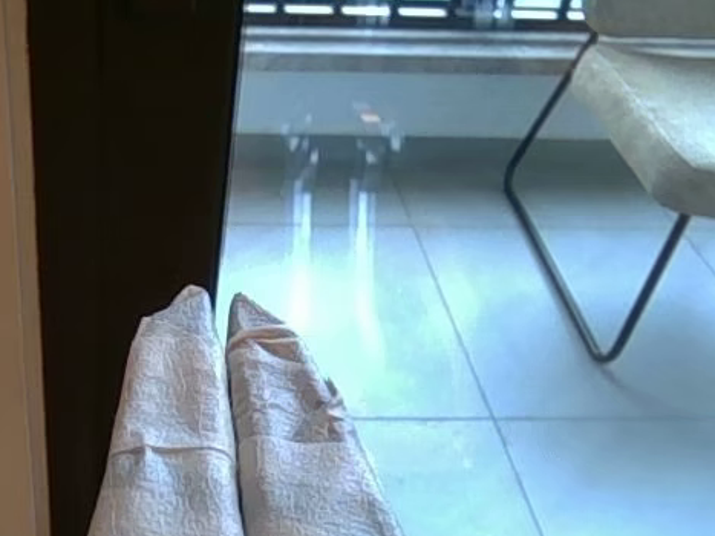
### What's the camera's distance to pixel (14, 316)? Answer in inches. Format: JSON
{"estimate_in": 18.7}

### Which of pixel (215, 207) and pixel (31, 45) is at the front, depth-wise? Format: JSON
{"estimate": "pixel (31, 45)"}

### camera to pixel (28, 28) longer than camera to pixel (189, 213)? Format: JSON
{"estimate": false}

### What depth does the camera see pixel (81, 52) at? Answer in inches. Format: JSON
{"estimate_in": 19.2}

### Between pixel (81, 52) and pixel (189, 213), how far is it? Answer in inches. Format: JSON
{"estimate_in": 4.3}

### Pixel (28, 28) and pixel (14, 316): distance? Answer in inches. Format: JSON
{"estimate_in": 5.5}

